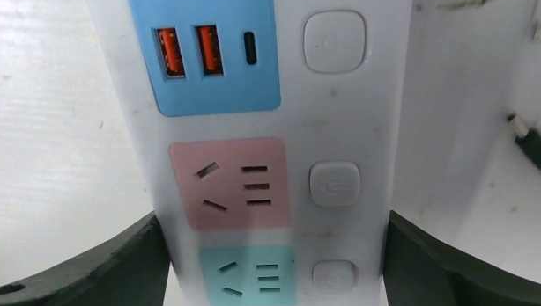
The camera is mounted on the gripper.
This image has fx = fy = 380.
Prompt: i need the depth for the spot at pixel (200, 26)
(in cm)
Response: 9.3 centimetres

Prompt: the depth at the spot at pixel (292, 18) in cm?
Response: 9.0 centimetres

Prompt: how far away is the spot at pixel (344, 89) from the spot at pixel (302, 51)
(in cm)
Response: 1.5 centimetres

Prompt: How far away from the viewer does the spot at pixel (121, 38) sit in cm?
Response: 9.5 centimetres

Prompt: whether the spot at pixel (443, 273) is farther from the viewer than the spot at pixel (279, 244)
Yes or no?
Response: no

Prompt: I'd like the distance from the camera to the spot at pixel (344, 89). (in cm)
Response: 9.8 centimetres

